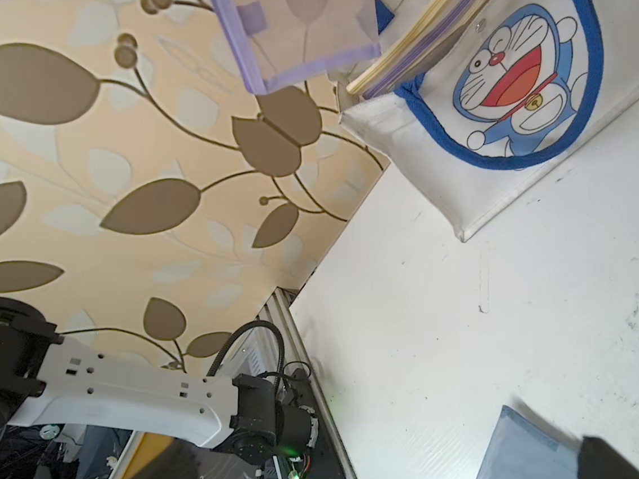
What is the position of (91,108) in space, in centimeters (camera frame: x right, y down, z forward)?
(-32.3, -17.6, 61.5)

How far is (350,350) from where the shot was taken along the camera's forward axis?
59.3 centimetres

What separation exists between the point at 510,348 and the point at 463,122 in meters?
0.23

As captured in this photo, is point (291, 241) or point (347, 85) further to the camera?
point (291, 241)

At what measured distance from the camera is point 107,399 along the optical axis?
0.41 m

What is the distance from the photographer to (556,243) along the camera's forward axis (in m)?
0.39

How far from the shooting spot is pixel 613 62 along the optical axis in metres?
0.35

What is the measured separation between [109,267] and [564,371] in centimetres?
72.3

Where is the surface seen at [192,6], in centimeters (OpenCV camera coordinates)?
(-17.6, -31.3, 59.0)

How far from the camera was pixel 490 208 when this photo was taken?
0.47 metres

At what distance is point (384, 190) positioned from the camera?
69.3 cm

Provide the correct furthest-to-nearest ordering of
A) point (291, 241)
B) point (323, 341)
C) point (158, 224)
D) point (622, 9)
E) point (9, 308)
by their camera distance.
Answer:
1. point (291, 241)
2. point (158, 224)
3. point (323, 341)
4. point (9, 308)
5. point (622, 9)

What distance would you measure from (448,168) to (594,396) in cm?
25.8

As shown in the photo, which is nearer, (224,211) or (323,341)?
(323,341)

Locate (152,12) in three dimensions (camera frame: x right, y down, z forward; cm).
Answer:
(-22.6, -29.5, 58.0)

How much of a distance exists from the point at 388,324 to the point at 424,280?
0.268 feet

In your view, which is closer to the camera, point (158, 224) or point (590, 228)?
point (590, 228)

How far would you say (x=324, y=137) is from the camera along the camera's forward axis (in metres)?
0.73

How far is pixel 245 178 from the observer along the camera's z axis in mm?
726

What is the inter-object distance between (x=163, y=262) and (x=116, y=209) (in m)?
0.12

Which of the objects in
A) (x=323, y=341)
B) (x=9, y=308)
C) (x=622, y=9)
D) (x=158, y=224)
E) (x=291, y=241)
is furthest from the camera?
(x=291, y=241)

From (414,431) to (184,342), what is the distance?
56.8cm

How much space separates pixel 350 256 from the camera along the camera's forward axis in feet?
2.29
